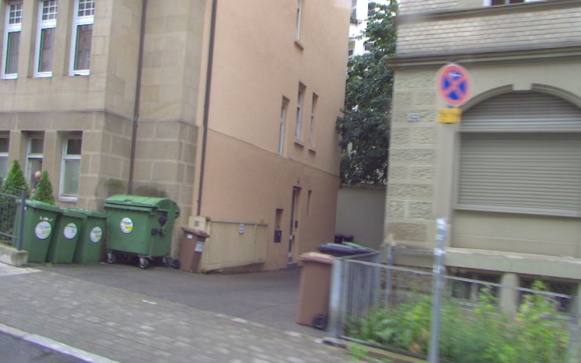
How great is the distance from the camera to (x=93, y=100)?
10.5m

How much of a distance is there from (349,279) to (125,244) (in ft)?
18.4

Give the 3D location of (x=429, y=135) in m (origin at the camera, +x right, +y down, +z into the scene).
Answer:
(2.49, -0.79, 8.68)

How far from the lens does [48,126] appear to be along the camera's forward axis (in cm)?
1084

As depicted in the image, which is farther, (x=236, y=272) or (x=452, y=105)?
(x=236, y=272)

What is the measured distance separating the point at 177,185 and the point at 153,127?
1.43m

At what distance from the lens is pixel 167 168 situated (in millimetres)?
10729

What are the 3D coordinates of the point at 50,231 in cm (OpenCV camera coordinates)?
(-429, 86, 847)

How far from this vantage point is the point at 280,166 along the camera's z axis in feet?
51.8

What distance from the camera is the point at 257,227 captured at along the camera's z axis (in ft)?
46.3

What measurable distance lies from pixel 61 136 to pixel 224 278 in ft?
15.7

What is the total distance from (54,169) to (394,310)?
311 inches

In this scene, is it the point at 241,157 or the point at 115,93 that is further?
the point at 241,157

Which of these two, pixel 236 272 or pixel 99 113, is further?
pixel 236 272

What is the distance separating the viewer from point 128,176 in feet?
36.1

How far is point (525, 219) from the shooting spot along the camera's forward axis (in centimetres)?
805

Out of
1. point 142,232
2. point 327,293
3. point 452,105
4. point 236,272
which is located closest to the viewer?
point 452,105

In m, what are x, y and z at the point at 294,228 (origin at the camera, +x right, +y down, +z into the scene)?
(0.15, 1.71, 17.65)

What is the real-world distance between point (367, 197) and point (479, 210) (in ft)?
67.5

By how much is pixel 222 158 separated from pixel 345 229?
17870 mm

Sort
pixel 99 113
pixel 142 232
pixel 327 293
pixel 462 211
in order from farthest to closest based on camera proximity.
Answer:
1. pixel 99 113
2. pixel 142 232
3. pixel 462 211
4. pixel 327 293

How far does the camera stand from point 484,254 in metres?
8.13

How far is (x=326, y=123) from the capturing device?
20.1 m
